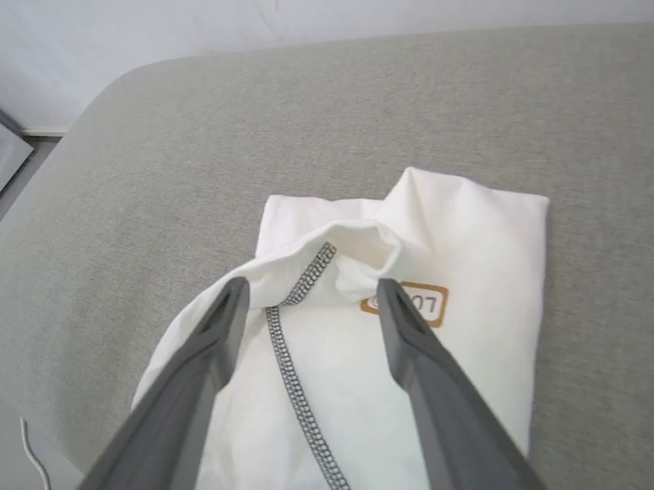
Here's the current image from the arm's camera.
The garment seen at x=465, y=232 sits 18.9 cm from the camera.
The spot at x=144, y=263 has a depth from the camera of 28.4 cm.
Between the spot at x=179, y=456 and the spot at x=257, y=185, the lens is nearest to the spot at x=179, y=456.
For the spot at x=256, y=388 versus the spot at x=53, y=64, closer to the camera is the spot at x=256, y=388.
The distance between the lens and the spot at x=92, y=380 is 26.4 cm.
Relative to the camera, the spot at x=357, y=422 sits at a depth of 16.2 cm.
